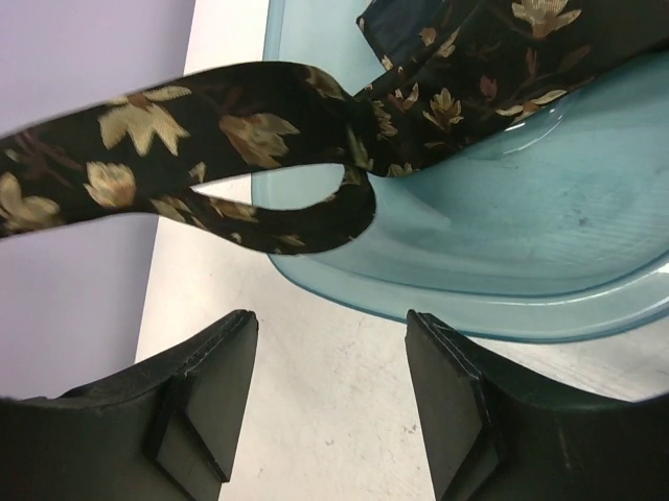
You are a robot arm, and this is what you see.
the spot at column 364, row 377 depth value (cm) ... 28.7
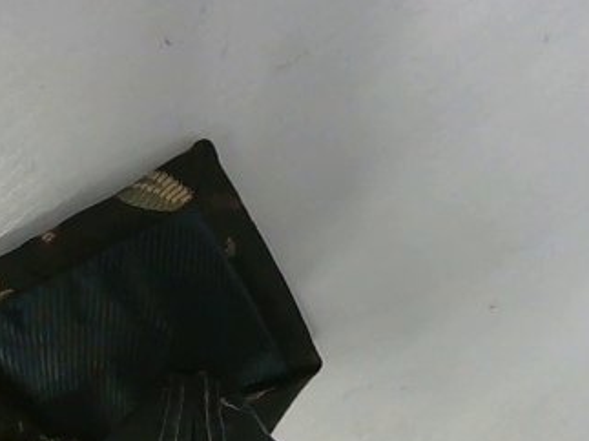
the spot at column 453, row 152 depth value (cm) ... 14.4
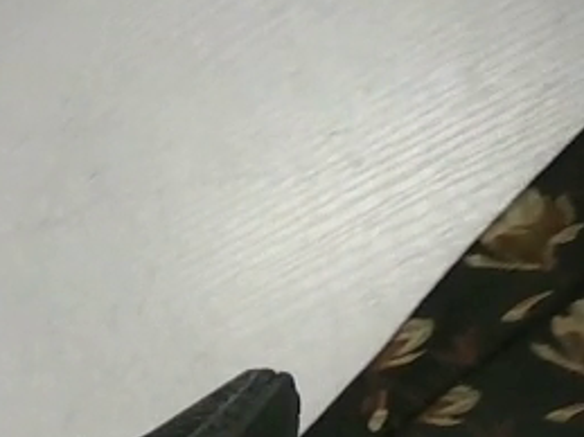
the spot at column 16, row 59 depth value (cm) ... 28.8
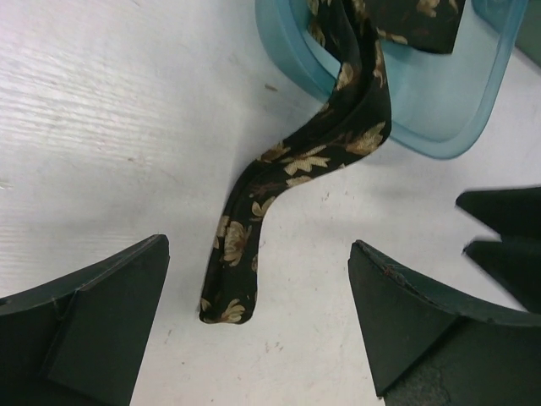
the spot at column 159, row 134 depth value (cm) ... 23.0
